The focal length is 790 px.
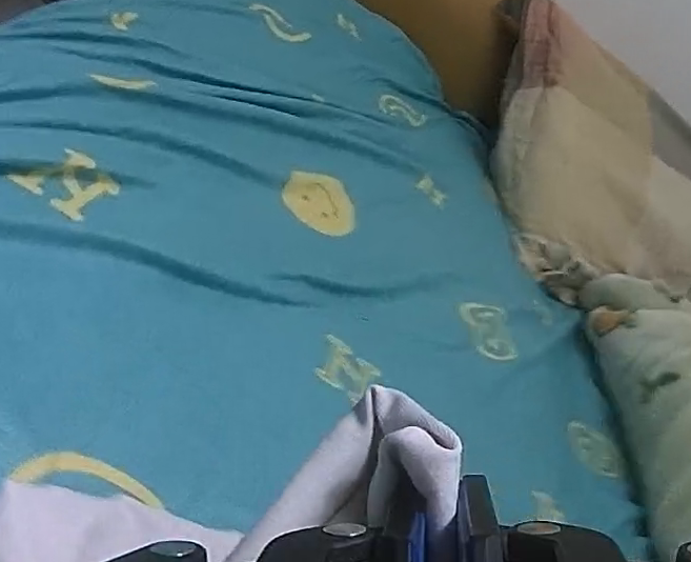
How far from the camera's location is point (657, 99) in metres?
1.090

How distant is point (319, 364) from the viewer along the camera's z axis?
17.35 inches

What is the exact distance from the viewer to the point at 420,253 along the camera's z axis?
657 millimetres

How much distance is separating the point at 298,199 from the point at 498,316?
0.242 meters

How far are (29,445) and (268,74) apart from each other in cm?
45.3

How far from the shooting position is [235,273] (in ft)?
1.386

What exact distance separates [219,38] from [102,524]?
47.6 cm

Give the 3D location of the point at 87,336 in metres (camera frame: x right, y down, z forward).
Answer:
(-0.110, 0.023, 0.321)

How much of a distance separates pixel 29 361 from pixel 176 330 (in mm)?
89

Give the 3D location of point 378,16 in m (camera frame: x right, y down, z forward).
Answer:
(0.039, -0.363, 1.036)

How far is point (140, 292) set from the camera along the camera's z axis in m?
0.363

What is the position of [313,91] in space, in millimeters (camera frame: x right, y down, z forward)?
(-31, -171, 696)

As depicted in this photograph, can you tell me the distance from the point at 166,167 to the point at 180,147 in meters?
0.034

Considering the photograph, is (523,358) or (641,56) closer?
(523,358)

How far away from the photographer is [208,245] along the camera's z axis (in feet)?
1.393

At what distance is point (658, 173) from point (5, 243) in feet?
3.106

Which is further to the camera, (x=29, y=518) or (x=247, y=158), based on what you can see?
(x=247, y=158)

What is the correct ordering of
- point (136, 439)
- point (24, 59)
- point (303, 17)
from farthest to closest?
point (303, 17) → point (24, 59) → point (136, 439)

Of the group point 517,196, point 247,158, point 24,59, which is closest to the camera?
point 24,59

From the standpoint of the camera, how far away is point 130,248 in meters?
0.370

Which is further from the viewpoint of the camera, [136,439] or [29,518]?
[136,439]

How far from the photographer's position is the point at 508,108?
998 mm

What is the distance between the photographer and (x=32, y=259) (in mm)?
324
